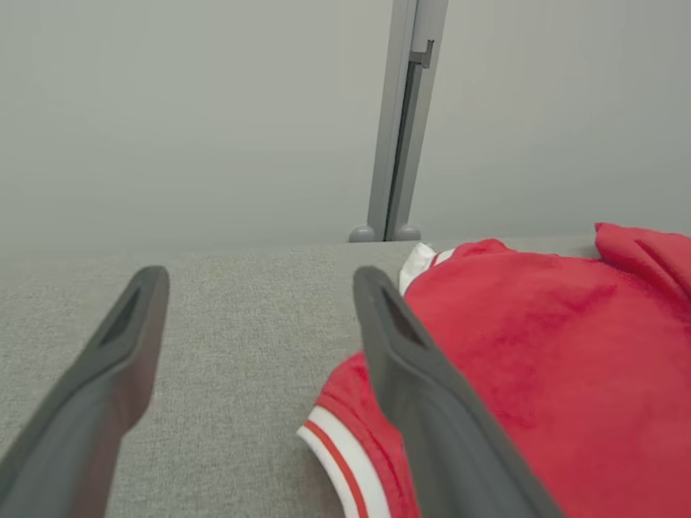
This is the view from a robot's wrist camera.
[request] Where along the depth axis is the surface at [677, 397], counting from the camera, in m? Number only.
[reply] 0.265
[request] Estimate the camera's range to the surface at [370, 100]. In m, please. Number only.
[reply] 0.638
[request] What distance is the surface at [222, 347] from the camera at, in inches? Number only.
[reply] 10.8
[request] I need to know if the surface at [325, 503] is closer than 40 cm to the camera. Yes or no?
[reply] yes
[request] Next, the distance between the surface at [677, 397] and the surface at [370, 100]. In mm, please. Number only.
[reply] 483
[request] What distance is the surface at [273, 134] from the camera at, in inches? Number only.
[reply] 24.7
